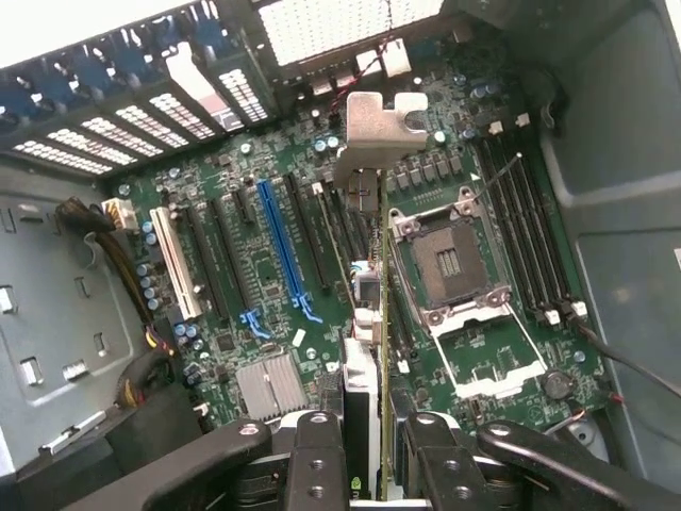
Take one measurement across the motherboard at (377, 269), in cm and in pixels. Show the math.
True size ≈ 30.6 cm
Edges: (175, 336), (558, 211)
Size in pixels = √((558 - 175)² + (336 - 211)²) = 403 px
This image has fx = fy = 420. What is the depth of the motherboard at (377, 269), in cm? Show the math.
Distance from the camera = focal length · true size / size in pixels = 420 · 30.6 / 403 = 31.9 cm
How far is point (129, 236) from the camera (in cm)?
32.3
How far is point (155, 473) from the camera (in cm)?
8.1
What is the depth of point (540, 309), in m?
0.310
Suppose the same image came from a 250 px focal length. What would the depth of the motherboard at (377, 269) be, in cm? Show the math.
Distance from the camera = focal length · true size / size in pixels = 250 · 30.6 / 403 = 19.0 cm
